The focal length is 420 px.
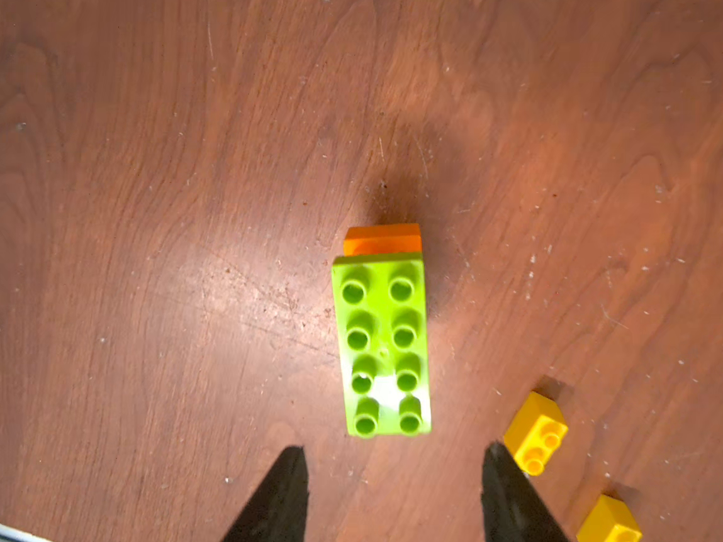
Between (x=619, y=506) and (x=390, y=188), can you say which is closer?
(x=390, y=188)

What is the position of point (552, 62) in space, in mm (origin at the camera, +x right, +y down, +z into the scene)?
(85, -87, 176)

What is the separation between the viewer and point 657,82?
0.569 ft

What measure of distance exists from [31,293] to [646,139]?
31.8cm

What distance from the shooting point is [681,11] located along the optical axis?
16.4cm

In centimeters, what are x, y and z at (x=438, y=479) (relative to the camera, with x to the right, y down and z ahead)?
(4.6, 11.2, 25.6)

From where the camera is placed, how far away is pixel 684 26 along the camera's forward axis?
165mm

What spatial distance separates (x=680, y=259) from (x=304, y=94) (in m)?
0.198

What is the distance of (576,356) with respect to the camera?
0.723 ft

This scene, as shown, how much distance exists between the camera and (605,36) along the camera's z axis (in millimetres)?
170

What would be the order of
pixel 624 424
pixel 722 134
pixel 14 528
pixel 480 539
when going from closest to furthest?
pixel 722 134 → pixel 624 424 → pixel 480 539 → pixel 14 528

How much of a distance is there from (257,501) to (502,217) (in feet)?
0.524

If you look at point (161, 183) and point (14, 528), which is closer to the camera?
point (161, 183)

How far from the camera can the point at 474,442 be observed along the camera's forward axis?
245 mm

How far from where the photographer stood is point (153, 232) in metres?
0.224

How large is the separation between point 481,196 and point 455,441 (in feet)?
0.433

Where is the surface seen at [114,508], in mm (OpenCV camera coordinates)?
(-148, 133, 285)

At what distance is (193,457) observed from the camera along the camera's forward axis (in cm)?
26.8

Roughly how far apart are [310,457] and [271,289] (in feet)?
0.324

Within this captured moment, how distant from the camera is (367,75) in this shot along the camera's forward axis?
18.7 centimetres

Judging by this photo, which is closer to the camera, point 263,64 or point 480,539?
point 263,64

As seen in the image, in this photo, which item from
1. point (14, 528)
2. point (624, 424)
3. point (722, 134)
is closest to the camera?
point (722, 134)
